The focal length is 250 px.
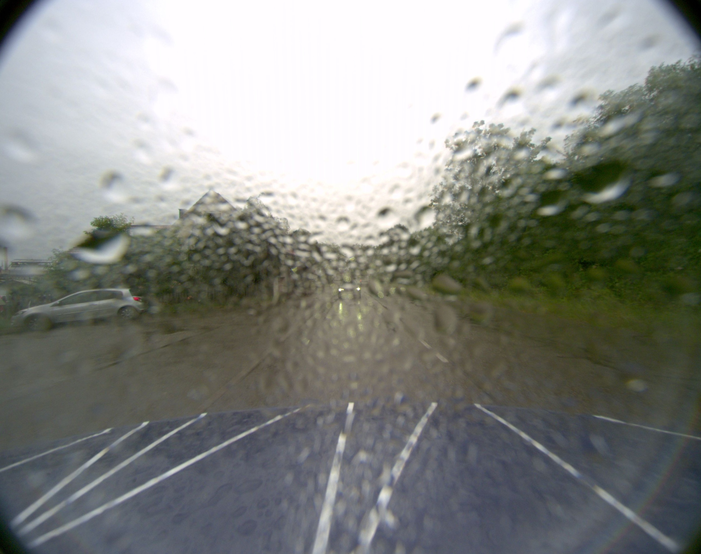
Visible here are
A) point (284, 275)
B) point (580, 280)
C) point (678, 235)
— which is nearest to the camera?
point (678, 235)

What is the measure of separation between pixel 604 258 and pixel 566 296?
1843 millimetres

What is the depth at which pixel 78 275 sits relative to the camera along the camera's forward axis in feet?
38.3

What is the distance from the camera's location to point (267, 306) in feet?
52.6

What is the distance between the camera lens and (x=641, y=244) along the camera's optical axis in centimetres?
739

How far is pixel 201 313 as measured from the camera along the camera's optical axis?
1439 cm

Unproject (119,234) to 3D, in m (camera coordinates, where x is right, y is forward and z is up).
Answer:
(-13.22, 14.03, 2.56)

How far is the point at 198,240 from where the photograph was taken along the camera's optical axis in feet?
51.0

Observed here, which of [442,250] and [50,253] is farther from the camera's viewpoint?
[442,250]

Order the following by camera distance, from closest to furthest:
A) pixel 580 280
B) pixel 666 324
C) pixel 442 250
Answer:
pixel 666 324 → pixel 580 280 → pixel 442 250

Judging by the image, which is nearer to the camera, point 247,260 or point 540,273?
point 540,273

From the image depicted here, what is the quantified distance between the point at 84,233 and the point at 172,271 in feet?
15.4

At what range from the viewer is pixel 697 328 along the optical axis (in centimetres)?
506

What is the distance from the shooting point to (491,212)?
13.8 m

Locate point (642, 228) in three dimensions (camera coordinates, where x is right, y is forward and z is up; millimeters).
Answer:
(9450, 7998, 1650)

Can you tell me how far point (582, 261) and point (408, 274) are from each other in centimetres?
2144

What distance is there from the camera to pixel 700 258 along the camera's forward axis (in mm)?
5985

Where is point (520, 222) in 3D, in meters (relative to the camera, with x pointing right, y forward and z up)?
(8.45, 12.34, 2.86)

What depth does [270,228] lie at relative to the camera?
1571cm

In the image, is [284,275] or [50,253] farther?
[284,275]

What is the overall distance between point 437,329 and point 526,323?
4713 millimetres

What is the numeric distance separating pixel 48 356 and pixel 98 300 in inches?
234

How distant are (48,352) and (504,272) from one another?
1877 cm
